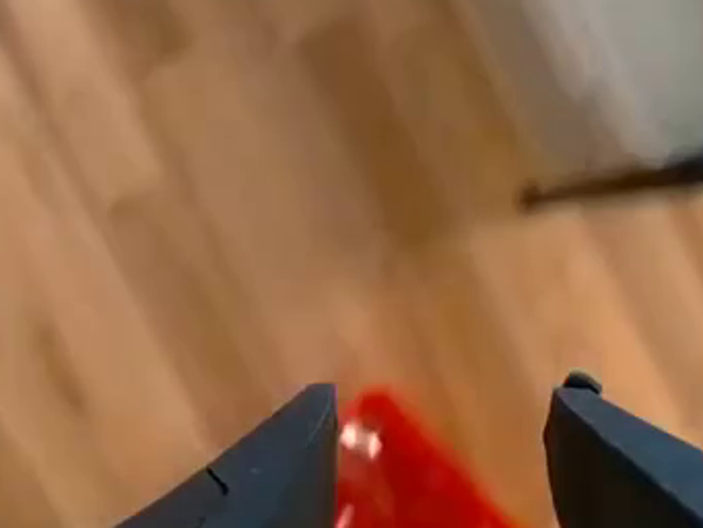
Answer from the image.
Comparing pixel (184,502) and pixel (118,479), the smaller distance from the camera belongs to pixel (184,502).
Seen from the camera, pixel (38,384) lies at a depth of 34.7cm.
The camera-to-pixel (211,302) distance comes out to 34.9cm.
